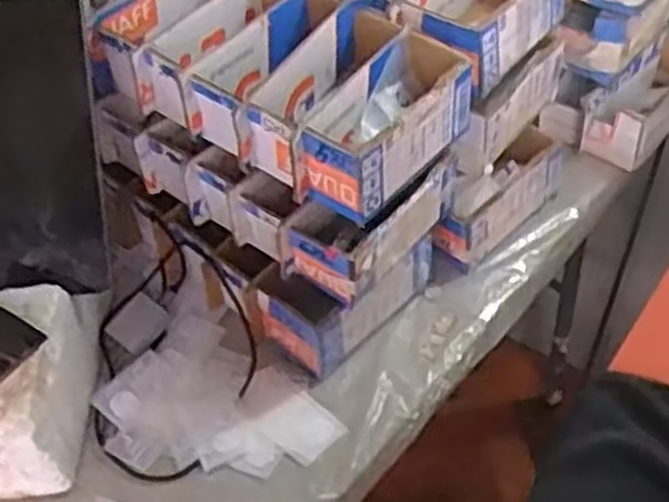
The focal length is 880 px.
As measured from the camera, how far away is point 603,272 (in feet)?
4.006

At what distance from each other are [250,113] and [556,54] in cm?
34.4

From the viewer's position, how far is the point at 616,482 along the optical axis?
56.9 cm

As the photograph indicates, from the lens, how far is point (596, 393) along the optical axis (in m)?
0.597

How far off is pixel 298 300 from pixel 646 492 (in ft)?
1.087

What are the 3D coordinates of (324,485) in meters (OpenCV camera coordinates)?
(-0.007, 0.191, 0.730)

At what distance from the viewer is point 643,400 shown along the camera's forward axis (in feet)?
1.927

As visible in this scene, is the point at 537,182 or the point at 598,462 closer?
the point at 598,462

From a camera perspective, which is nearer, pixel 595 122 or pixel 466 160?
pixel 466 160

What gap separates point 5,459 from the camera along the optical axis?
0.710 m

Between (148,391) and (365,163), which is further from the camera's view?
(148,391)

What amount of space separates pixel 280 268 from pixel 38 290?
0.648 feet

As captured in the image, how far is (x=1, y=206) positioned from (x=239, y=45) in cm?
24.0

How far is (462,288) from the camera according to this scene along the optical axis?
85.2 cm

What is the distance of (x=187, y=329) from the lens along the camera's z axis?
842mm

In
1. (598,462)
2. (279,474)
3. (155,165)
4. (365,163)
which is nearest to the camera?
(598,462)

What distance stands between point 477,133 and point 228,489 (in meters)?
0.378

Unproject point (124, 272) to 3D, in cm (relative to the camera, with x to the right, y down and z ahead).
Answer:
(-21.4, 2.2, 93.1)

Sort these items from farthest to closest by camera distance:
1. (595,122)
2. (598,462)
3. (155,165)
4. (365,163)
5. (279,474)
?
(595,122)
(155,165)
(279,474)
(365,163)
(598,462)

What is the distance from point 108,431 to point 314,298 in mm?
218

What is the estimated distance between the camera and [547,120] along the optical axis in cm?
94.5

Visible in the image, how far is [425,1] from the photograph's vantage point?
819 mm

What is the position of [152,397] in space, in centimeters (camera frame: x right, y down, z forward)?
(-16.0, 12.9, 80.7)
